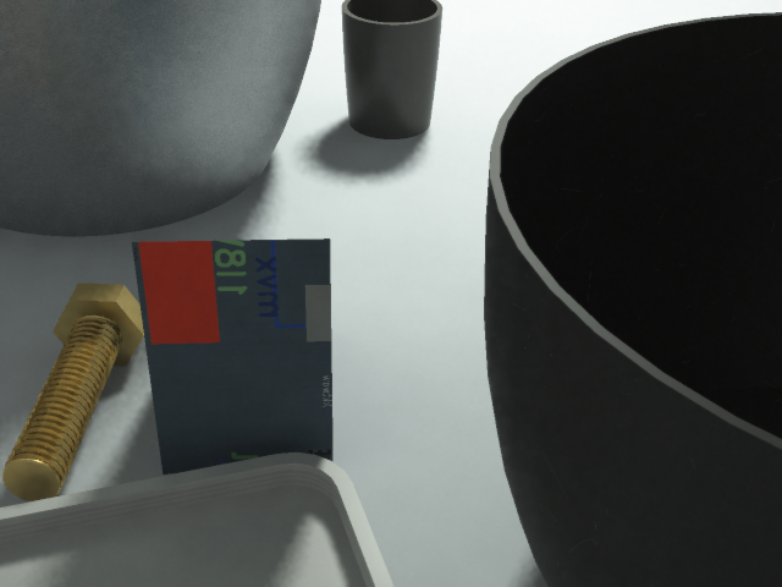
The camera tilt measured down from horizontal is 34 deg.
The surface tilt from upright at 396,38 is 1 deg.
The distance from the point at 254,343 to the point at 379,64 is 27 centimeters.
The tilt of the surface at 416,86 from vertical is 4 deg.
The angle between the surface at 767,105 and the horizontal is 87 deg.
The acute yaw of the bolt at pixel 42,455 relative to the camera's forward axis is 2 deg.
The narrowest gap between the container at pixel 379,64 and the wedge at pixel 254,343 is 18 centimeters.
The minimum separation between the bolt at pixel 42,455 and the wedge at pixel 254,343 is 1 centimeter.
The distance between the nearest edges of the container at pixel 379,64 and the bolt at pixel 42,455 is 21 centimeters.
